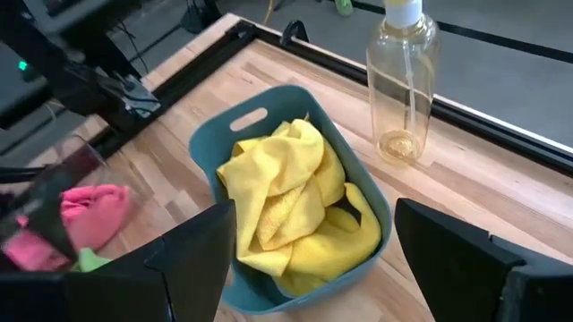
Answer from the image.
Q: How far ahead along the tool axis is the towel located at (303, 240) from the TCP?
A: 193 mm
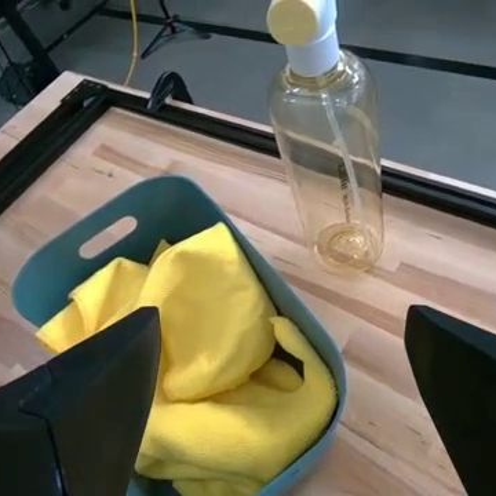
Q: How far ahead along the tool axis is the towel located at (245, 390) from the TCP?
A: 206 mm
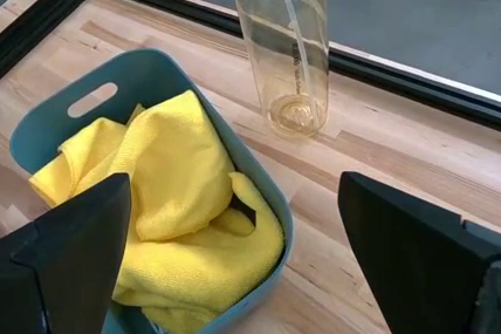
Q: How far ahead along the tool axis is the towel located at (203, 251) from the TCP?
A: 176 mm
